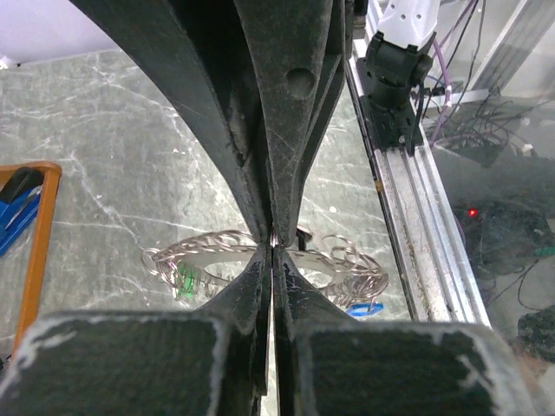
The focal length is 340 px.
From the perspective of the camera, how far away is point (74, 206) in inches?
22.10

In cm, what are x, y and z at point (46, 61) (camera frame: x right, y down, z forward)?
(-48.5, -31.5, 70.7)

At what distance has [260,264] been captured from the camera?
0.12 metres

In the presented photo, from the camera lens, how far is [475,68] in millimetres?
910

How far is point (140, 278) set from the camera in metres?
0.50

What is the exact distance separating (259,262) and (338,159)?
45.8 cm

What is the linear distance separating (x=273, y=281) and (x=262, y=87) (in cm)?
5.6

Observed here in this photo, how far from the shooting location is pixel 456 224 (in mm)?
495

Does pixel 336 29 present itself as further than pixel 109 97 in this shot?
No

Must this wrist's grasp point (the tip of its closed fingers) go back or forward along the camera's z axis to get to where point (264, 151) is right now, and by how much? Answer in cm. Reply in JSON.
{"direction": "back", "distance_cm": 2.8}

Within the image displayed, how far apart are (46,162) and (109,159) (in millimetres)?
96

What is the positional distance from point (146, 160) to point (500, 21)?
0.84 meters

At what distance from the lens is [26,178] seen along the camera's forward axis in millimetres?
528

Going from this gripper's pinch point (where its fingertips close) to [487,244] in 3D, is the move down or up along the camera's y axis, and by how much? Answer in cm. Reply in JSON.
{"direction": "down", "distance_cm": 3.1}

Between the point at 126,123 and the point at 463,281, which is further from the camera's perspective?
the point at 126,123

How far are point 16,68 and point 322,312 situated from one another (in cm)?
89.9

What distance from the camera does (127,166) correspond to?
0.58 meters

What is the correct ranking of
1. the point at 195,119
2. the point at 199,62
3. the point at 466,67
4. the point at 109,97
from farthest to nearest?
the point at 466,67, the point at 109,97, the point at 195,119, the point at 199,62

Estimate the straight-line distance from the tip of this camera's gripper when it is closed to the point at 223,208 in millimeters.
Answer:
397

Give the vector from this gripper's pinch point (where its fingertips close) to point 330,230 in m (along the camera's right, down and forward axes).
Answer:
(0.079, 0.011, 0.358)

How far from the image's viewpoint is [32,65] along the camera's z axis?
0.70m

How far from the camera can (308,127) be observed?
0.362 feet

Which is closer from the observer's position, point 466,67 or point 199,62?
point 199,62

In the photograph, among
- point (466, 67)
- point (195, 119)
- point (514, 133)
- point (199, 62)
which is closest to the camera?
point (199, 62)

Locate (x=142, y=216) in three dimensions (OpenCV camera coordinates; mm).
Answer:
(-215, 10, 544)

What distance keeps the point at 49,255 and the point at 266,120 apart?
1.864 ft

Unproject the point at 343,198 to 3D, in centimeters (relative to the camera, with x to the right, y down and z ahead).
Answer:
(10.4, -1.9, 52.6)
